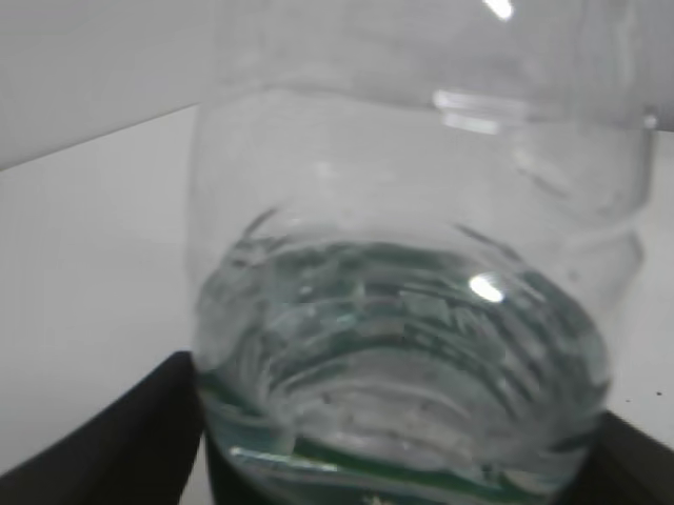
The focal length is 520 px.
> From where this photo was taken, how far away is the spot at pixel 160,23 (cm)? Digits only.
46.9
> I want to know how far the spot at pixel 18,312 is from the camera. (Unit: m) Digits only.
0.217
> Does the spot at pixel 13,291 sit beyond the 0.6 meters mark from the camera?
no
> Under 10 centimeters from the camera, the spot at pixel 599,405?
no
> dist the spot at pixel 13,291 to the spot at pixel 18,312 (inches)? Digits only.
0.7
